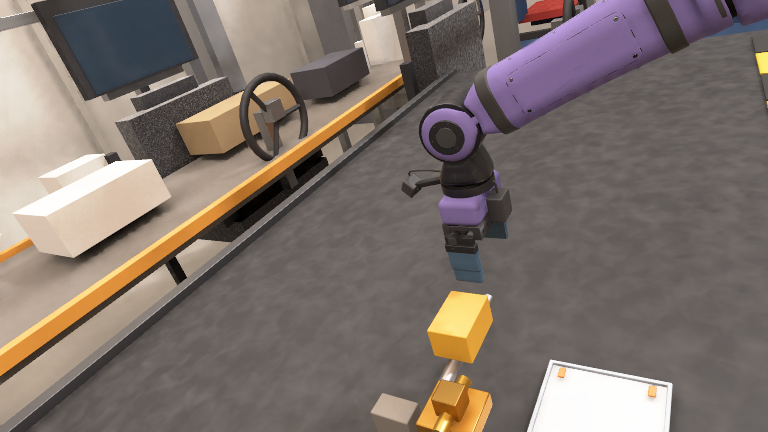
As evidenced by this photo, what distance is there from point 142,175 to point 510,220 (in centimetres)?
152.0

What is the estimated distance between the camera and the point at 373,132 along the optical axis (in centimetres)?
197.9

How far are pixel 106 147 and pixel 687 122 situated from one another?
379.5 centimetres

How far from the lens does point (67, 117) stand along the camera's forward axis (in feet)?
11.468

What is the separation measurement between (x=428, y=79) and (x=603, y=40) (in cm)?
211.5

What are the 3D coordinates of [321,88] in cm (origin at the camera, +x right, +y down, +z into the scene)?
(-38.6, -78.7, 295.0)

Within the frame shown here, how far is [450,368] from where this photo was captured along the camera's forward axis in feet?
2.193

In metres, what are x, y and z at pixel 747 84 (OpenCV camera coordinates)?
(1.125, -0.407, 1.480)

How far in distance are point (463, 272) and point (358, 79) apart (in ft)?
8.894

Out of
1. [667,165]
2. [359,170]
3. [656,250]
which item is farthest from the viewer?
[359,170]

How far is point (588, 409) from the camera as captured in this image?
669 millimetres

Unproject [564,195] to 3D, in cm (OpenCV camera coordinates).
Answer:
(45.3, -5.1, 119.9)

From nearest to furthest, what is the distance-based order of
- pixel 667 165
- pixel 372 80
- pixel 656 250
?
pixel 656 250 < pixel 667 165 < pixel 372 80

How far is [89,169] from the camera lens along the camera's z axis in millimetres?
2292

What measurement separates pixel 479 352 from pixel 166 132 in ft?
7.316

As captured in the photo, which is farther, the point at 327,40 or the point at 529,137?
the point at 327,40

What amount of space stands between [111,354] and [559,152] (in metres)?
1.292

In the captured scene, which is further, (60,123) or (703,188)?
(60,123)

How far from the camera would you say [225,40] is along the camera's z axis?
12.044 ft

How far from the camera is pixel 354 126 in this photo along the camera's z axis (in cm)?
526.4

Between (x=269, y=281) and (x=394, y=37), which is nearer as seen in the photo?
(x=269, y=281)

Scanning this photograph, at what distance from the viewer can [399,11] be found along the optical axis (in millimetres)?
2701

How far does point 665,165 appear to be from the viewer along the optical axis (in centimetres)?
119.5
